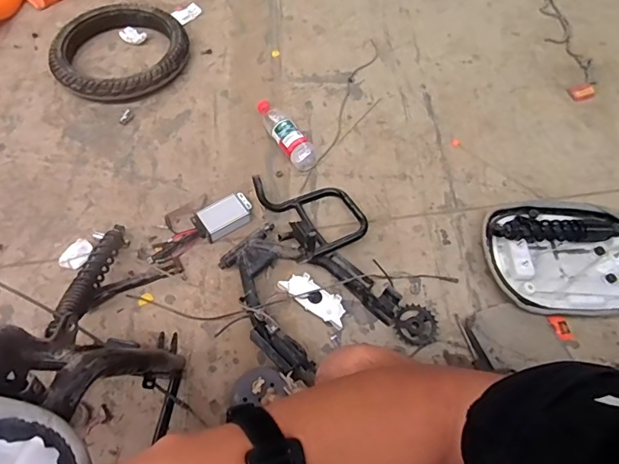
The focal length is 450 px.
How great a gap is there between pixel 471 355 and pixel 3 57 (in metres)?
1.409

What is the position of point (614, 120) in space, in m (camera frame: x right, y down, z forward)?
(0.796, -0.292, 1.226)

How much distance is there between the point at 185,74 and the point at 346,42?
48.1 centimetres

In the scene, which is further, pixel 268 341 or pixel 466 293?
pixel 466 293

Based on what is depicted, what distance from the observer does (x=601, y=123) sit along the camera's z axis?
3.989ft

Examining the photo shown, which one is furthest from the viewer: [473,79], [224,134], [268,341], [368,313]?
[473,79]

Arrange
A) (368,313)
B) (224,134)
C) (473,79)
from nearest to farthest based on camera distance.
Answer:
(368,313) → (224,134) → (473,79)

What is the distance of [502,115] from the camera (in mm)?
1230

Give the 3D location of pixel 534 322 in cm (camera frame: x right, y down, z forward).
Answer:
(43.2, 17.6, 89.8)

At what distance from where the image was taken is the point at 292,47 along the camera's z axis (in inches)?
52.26

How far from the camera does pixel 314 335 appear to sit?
2.962ft

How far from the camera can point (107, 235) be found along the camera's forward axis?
3.052 feet

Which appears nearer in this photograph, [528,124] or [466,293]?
[466,293]

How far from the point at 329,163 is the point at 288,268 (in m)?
0.316

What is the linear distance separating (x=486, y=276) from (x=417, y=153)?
0.354 metres

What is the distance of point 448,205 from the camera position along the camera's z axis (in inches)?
42.55

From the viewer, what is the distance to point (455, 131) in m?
1.196

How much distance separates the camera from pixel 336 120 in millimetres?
1204

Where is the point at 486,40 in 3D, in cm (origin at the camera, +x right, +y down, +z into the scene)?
(52.9, -57.3, 138.3)

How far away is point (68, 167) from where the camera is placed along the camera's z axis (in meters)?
1.064

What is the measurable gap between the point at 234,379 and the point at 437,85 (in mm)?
952

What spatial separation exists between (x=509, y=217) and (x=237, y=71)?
801 mm
